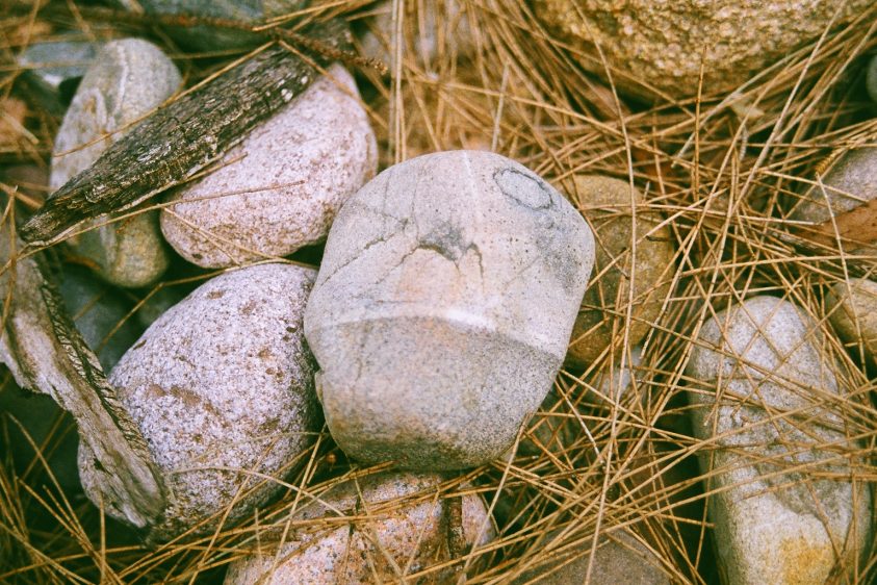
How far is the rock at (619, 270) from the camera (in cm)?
51.3
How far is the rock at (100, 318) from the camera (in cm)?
53.5
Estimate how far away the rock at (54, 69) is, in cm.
56.3
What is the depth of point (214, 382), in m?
0.478
